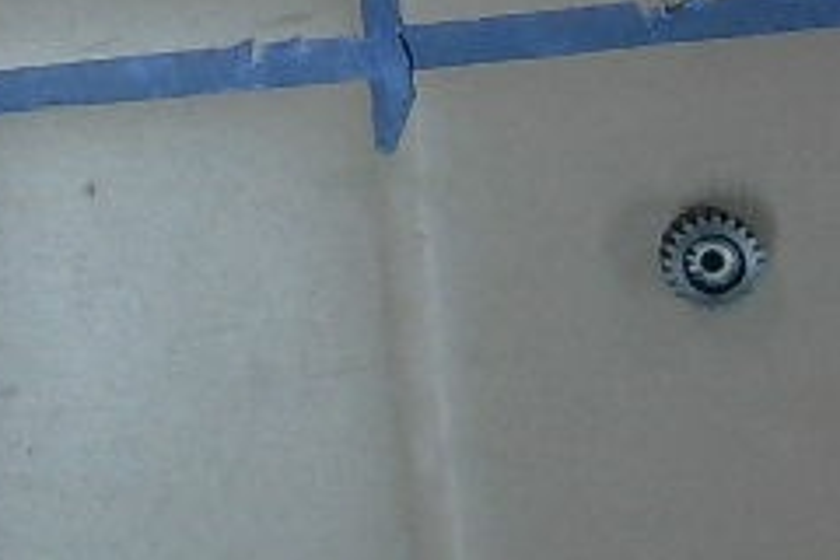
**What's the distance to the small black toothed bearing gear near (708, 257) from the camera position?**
Close to 0.356 m.

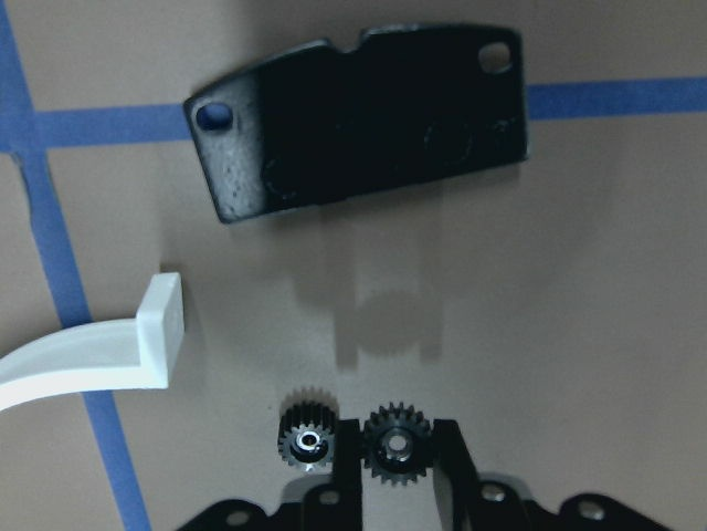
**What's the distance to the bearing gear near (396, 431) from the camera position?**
Close to 0.146 m.

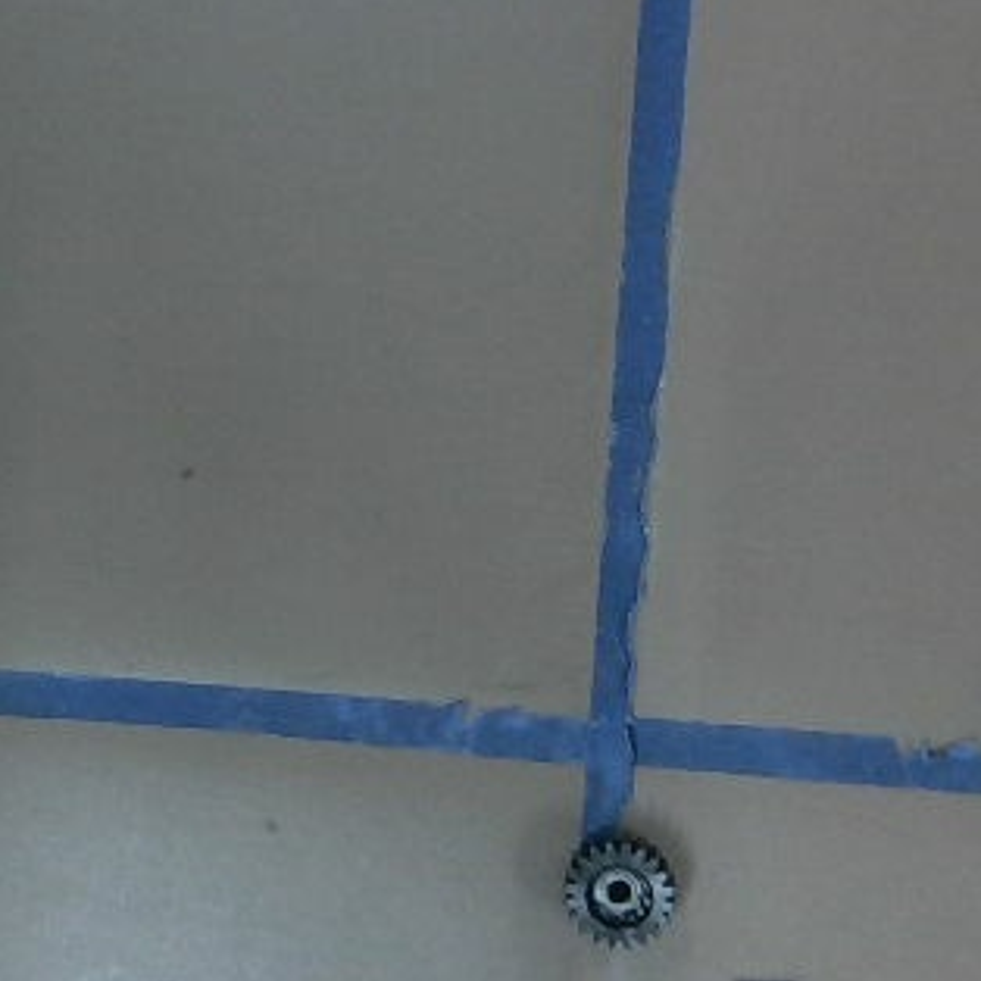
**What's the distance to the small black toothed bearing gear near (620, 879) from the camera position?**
Close to 0.292 m.

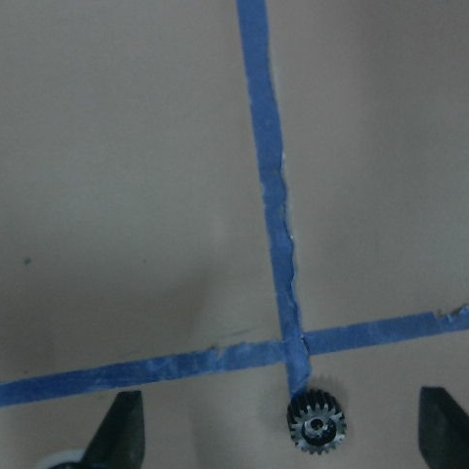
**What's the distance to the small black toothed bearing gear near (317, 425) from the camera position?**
Close to 0.177 m.

